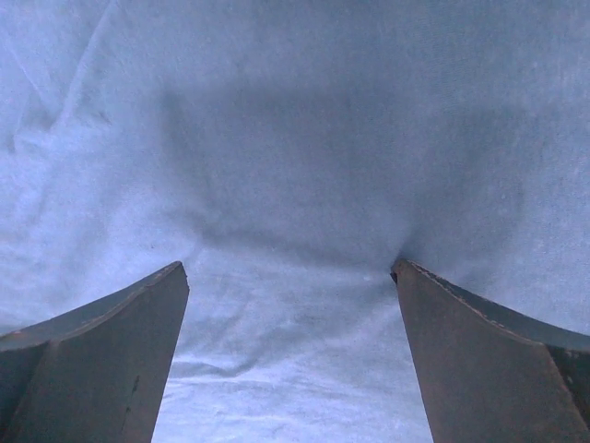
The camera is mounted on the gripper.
Please determine how far apart the spot at pixel column 449, row 151 and the spot at pixel column 133, row 267 are. Give it in cm. Format: JSON -> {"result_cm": 16.2}
What is the depth value of the spot at pixel column 151, row 176, in cm? Format: JSON -> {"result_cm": 16.2}
Quick one: depth of the spot at pixel column 133, row 267, in cm? Format: JSON -> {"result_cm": 19.1}
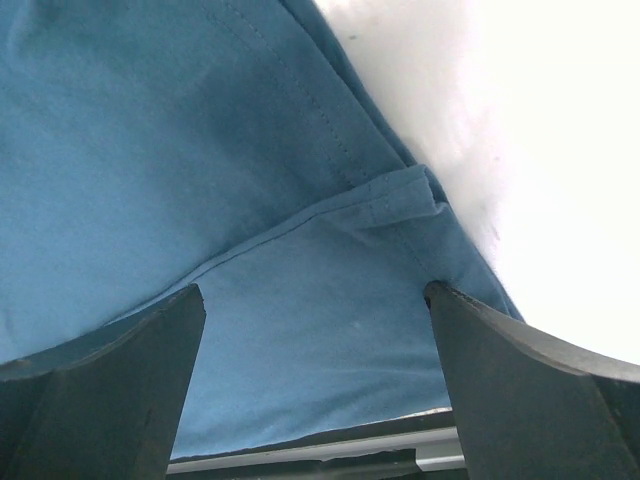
Please determine how far apart the spot at pixel column 320, row 350 and the spot at pixel column 314, row 156 are. Give it in cm. Format: JSON -> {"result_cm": 9.2}
What is the depth value of the spot at pixel column 589, row 149, in cm? Format: JSON -> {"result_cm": 11.3}
Quick one: depth of the spot at pixel column 545, row 206, in cm? Format: JSON -> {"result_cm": 12.5}
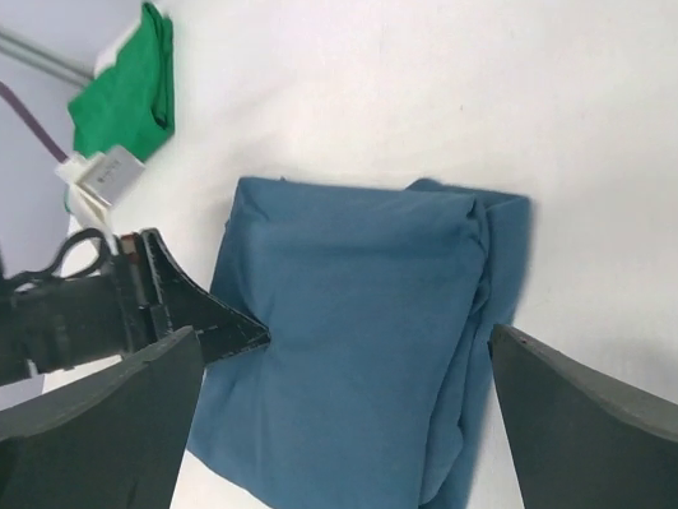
Please determine how far apart the spot at pixel column 196, row 36 and the spot at pixel column 663, row 403 are. Give it in cm. Format: JSON -> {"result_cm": 64.6}
What is the depth value of the spot at pixel column 32, row 360, in cm? Format: JSON -> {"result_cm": 29.3}
Quick one: depth of the spot at pixel column 653, row 427, in cm? Format: JSON -> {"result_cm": 7.3}
